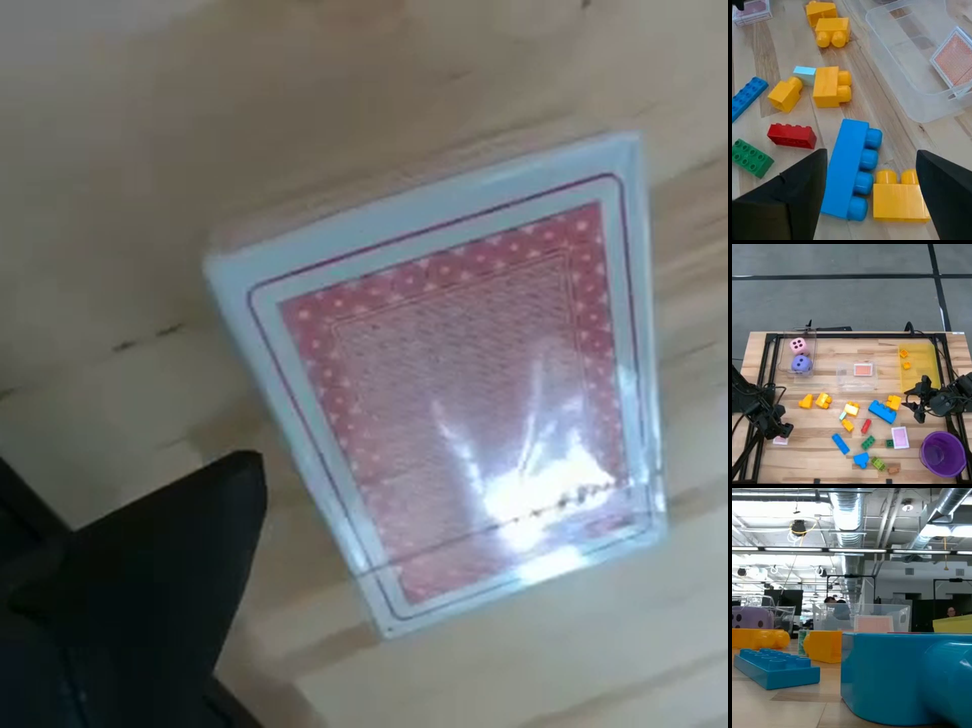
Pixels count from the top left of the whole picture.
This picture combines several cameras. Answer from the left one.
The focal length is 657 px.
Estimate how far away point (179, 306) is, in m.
0.116
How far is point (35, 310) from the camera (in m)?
0.111
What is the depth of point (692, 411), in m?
0.158
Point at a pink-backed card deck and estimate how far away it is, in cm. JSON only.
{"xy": [455, 375], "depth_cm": 13.0}
